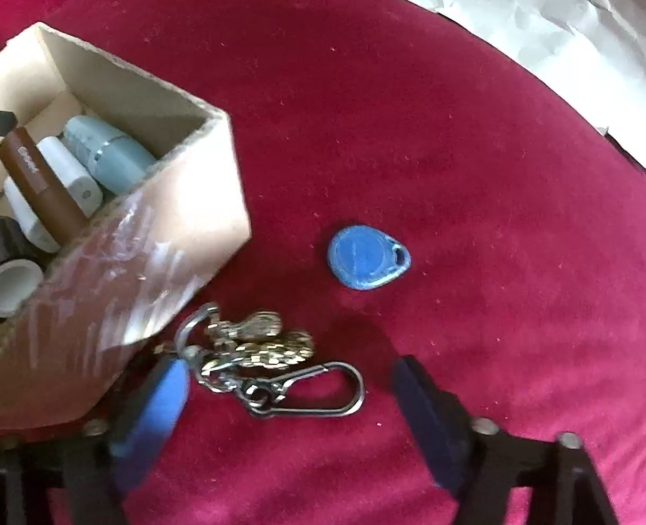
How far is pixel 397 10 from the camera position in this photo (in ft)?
0.71

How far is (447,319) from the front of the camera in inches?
4.95

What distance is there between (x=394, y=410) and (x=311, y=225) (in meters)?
0.08

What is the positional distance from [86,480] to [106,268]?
51 mm

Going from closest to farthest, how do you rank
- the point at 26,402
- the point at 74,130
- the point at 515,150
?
the point at 26,402, the point at 74,130, the point at 515,150

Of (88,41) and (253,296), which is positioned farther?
(88,41)

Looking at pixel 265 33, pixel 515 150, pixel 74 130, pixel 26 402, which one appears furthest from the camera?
pixel 265 33

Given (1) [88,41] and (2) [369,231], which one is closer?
(2) [369,231]

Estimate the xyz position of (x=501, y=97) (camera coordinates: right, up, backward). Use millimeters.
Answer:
(126, 114, -182)

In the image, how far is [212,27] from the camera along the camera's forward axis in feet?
0.62

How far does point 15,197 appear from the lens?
0.326 feet

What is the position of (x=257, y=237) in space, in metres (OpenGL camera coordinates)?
(-0.027, 0.010, -0.133)

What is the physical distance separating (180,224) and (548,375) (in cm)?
16.1

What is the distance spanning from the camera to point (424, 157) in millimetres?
153

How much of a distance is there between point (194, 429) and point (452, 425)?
9.0 cm

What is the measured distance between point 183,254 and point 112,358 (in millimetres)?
47

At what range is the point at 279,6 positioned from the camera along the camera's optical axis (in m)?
0.21

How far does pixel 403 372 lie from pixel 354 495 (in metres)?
0.05

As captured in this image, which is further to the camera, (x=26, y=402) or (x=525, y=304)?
(x=525, y=304)

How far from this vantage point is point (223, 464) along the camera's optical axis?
0.10 m

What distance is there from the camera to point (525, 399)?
0.12m

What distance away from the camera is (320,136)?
0.15 m

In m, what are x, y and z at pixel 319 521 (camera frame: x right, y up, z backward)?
(0.001, -0.097, -0.095)
